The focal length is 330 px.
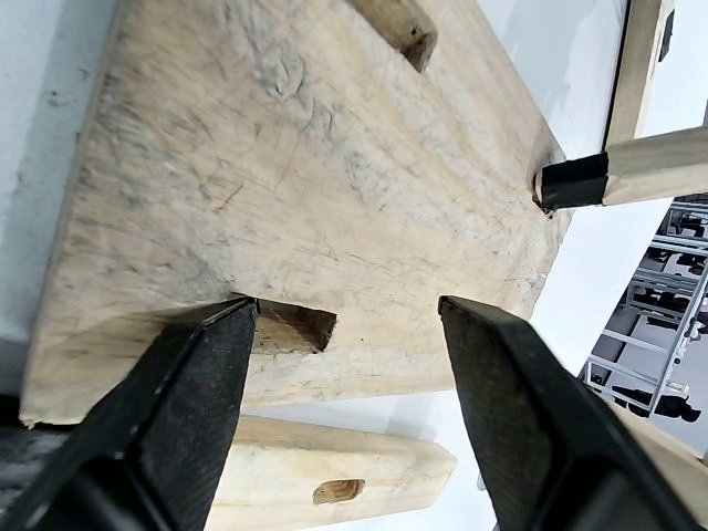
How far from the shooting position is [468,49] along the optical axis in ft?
0.352

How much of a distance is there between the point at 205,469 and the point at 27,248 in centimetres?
5.8

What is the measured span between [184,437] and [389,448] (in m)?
0.123

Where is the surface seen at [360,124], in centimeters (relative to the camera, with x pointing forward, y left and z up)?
(9.1, -0.3, 4.4)

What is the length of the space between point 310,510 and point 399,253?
109 millimetres

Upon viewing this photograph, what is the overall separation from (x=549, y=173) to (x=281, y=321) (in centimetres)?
15.5

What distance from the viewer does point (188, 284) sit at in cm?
7.9

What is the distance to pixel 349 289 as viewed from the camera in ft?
0.352

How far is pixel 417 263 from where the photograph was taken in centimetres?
12.3

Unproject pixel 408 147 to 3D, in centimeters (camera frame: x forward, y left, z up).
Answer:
(10.4, -1.8, 4.3)

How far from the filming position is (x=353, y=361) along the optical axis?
12.0 centimetres

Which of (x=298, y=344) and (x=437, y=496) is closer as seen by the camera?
(x=298, y=344)

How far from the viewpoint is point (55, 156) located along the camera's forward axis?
0.068m

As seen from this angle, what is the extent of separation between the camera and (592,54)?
20.2 centimetres

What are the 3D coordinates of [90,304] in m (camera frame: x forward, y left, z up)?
(0.069, 0.053, -0.004)

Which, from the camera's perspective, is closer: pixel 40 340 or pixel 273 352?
pixel 40 340

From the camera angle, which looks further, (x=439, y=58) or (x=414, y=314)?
(x=414, y=314)

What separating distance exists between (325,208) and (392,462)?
13.0 centimetres

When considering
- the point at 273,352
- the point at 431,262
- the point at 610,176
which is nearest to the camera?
the point at 273,352

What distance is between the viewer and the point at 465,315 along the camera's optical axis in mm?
81

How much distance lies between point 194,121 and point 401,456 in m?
0.162

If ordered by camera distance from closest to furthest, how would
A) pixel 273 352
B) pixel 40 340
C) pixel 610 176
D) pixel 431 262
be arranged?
pixel 40 340
pixel 273 352
pixel 431 262
pixel 610 176

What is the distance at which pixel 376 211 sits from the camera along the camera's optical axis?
0.103 m
